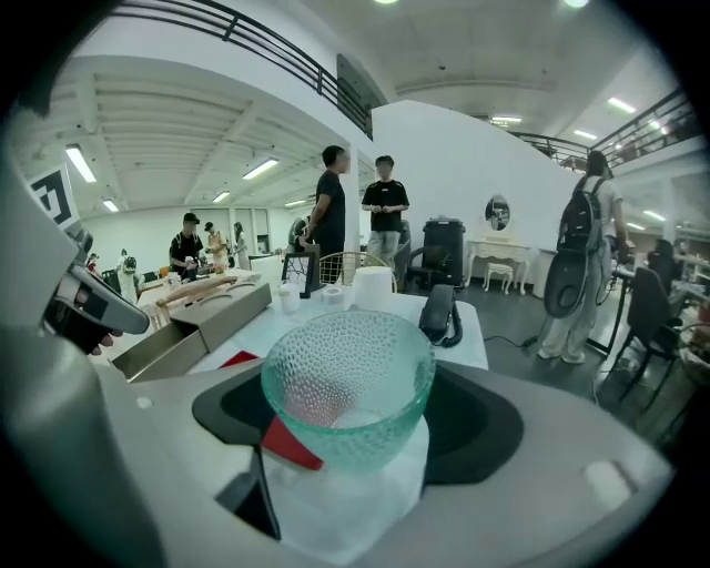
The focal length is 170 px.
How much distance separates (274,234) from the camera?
5.060 m

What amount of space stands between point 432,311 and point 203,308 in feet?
1.543

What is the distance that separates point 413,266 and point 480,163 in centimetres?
208.3

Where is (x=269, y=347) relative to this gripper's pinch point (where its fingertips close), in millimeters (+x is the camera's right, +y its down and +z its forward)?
(-150, 71, 171)

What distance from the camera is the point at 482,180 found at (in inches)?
80.59

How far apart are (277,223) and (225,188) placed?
75.51 inches

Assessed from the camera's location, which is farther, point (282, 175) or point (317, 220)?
point (282, 175)

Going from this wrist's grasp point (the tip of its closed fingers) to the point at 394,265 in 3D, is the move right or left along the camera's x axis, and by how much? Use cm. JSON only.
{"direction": "right", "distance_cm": 33.7}

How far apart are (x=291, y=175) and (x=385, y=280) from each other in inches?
174.11

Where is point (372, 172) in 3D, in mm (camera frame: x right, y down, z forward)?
(385, -2364, 3289)

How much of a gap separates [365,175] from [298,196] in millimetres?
2458

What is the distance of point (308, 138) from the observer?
229.9cm

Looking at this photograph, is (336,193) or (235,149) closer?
(336,193)

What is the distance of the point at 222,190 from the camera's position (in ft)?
12.177

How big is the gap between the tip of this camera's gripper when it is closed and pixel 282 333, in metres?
0.267

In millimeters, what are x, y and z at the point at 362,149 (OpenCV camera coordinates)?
(135, -2313, 2510)

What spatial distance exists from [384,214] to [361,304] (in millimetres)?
1765

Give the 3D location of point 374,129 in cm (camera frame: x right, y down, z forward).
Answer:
(40.3, -307.4, 271.2)

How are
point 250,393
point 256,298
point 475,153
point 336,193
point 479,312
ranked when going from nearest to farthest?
1. point 250,393
2. point 256,298
3. point 336,193
4. point 479,312
5. point 475,153

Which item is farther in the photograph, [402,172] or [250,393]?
[402,172]

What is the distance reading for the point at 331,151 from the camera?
125.4 centimetres

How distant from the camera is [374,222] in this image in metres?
1.978

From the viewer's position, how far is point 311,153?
2884 millimetres

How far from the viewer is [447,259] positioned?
6.589ft

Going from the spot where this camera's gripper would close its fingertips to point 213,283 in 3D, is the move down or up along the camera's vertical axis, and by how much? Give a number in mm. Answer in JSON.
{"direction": "up", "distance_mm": 40}

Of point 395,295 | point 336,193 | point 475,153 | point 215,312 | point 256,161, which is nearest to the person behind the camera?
point 215,312

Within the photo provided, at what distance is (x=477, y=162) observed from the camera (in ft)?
6.566
